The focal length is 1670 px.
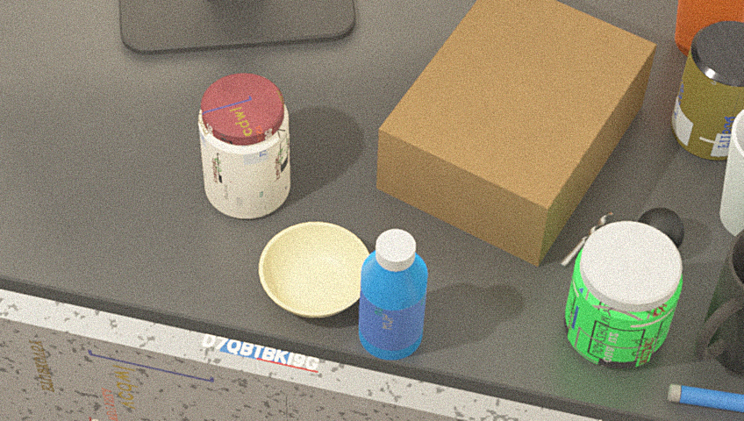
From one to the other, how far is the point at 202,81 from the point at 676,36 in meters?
0.442

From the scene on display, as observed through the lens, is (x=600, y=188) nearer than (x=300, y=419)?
No

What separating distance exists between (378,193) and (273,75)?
16.4 cm

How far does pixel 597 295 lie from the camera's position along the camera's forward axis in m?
1.287

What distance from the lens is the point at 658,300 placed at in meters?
1.279

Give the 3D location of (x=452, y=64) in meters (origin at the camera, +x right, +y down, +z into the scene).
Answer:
(0.069, -0.125, 1.431)

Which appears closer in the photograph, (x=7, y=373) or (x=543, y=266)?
(x=7, y=373)

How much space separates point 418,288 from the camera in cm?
128.8

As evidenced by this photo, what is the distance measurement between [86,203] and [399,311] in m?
0.315

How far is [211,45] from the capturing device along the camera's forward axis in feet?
5.047

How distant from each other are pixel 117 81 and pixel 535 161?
0.404m

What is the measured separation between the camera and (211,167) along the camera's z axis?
1.388m

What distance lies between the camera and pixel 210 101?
53.54 inches

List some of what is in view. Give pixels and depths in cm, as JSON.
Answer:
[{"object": "box", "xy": [514, 121], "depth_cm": 139.5}, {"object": "bowl", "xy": [313, 268], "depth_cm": 140.0}]

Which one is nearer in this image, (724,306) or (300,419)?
(300,419)

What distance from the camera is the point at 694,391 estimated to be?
4.354ft

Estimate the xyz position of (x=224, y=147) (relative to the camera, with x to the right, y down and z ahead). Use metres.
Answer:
(-0.120, -0.051, 1.355)

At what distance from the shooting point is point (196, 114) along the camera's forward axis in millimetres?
1500
